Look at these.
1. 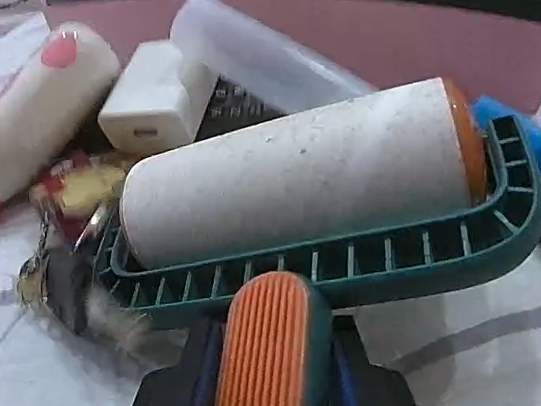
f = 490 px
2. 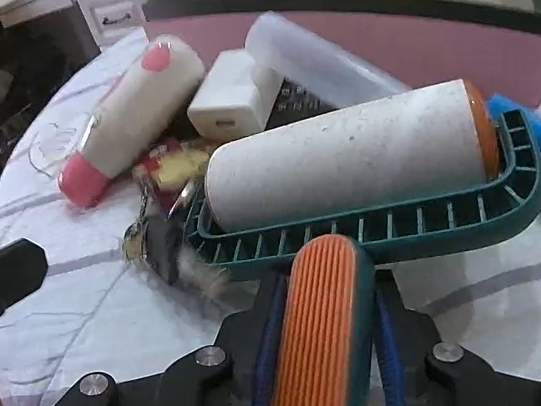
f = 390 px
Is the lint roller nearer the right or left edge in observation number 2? right
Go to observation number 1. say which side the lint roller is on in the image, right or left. right
